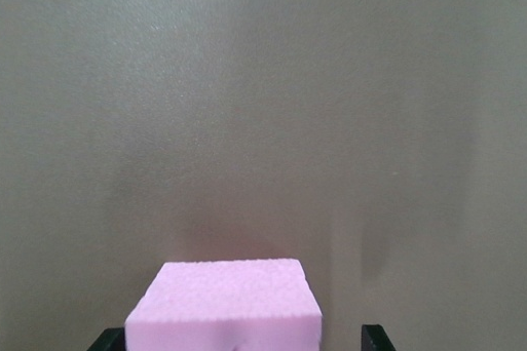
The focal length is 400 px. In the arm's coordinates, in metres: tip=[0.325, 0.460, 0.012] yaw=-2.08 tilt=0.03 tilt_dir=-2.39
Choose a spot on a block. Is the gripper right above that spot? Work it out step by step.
Block: pixel (224, 347)
Spot straight below the gripper: (244, 333)
Gap right in the image ≈ -0.004 m
Gap up in the image ≈ 0.018 m (measured parallel to the ground, though from here the point appears below the landing spot)
Image right, in the arm's axes = (cos(yaw), sin(yaw)) = (cos(-2.08), sin(-2.08)) = (-0.487, -0.873)
Image up, in the arm's axes = (-sin(yaw), cos(yaw)) = (0.873, -0.487)
Move = gap right × image right + gap up × image up = -0.004 × (-0.487, -0.873) + 0.018 × (0.873, -0.487) = (0.018, -0.005) m
Goal = tip + move = (0.325, 0.460) + (0.018, -0.005) = (0.343, 0.455) m
Distance to move = √(0.018² + (-0.005)²) = 0.019 m
Lined up (within 0.02 m)? 0.019 < 0.02, so yes
